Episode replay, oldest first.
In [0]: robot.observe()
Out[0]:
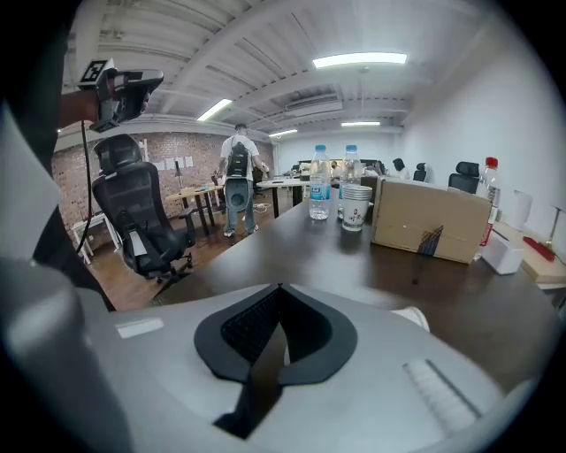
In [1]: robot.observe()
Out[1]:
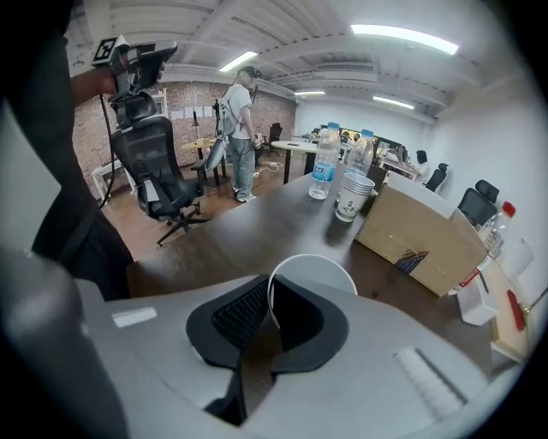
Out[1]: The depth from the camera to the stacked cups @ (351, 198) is 264 millimeters.
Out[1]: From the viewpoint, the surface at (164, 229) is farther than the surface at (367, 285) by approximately 1056 millimeters.
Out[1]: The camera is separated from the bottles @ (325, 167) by 328 millimeters.
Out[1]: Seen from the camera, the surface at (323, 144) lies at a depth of 307 millimeters.
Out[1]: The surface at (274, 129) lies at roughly 4024 millimeters from the camera.
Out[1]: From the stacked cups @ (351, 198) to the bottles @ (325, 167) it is 117 millimeters.
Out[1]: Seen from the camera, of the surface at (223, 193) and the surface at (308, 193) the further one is the surface at (223, 193).
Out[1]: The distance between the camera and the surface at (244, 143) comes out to 1347 millimeters.
